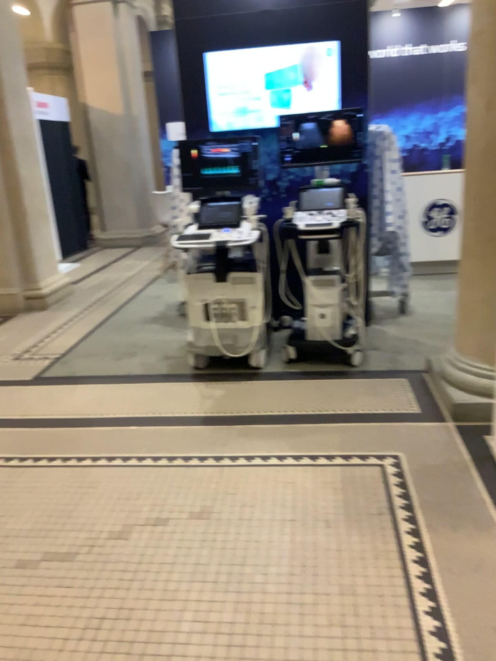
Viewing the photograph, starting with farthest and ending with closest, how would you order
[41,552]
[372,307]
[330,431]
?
[372,307], [330,431], [41,552]

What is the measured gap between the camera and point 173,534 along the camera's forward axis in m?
2.24

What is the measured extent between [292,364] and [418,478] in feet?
4.83

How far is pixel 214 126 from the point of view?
417 centimetres

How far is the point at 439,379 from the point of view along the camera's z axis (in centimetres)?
336

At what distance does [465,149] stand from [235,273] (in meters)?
1.70

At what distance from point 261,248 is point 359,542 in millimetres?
2423

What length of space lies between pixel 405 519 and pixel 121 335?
305cm

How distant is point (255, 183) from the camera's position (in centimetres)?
378

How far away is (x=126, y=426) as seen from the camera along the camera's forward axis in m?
3.18

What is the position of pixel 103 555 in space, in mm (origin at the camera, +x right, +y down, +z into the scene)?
(-556, 899, 2146)

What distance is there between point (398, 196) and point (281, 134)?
1.08 metres

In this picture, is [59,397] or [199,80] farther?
[199,80]

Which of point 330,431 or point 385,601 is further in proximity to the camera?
point 330,431

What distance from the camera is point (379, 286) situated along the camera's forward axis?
472 centimetres

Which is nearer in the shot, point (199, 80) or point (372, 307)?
point (199, 80)

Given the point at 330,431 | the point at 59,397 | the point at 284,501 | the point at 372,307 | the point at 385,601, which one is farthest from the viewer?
the point at 372,307

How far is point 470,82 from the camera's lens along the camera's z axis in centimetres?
266

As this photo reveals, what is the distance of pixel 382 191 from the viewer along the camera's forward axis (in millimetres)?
4219

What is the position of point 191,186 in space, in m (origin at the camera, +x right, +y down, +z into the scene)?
(-0.38, -0.94, 3.81)

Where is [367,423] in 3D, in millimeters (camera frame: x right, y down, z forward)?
(650, 544, 3004)

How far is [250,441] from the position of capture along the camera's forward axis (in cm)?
291

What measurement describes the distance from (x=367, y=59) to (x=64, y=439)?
327cm
